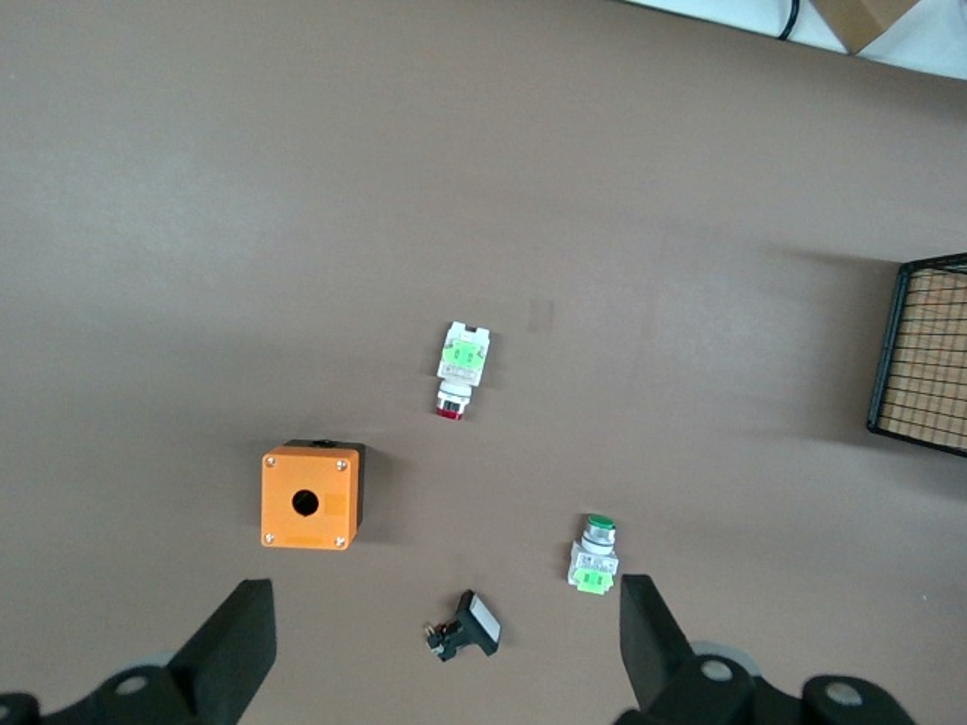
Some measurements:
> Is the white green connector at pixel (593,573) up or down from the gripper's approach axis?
It's down in the gripper's frame.
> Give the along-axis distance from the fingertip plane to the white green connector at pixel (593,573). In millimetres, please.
Approx. 342 mm.
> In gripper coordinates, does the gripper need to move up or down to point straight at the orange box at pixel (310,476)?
Shift down.
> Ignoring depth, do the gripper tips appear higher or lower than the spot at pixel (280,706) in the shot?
The gripper tips are higher in the shot.
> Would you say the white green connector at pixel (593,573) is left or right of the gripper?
Should be right.
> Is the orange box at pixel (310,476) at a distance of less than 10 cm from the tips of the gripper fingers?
no
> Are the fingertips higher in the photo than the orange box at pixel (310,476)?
No.
